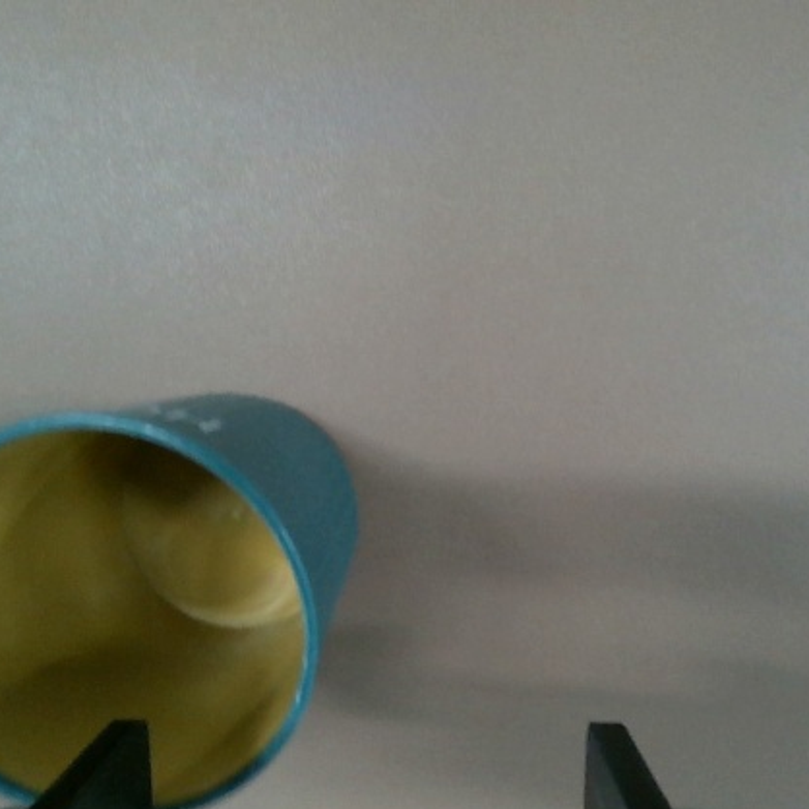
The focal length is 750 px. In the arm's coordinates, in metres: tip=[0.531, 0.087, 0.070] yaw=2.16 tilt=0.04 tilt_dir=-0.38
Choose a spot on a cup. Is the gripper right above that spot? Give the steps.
Cup: pixel (113, 610)
Where the gripper would land: (396, 623)
Error right in the image ≈ -0.082 m
Error up in the image ≈ 0.011 m
Image right, in the arm's axes = (cos(yaw), sin(yaw)) = (cos(2.16), sin(2.16)) = (-0.556, 0.831)
Image up, in the arm's axes = (-sin(yaw), cos(yaw)) = (-0.831, -0.556)
Move = error right * image right + error up * image up = -0.082 * (-0.556, 0.831) + 0.011 * (-0.831, -0.556) = (0.036, -0.074) m
Goal = tip + move = (0.531, 0.087) + (0.036, -0.074) = (0.567, 0.013) m
Length of the move = sqrt(0.036^2 + (-0.074)^2) = 0.082 m
Lined up (within 0.02 m)? 0.082 >= 0.02, so no
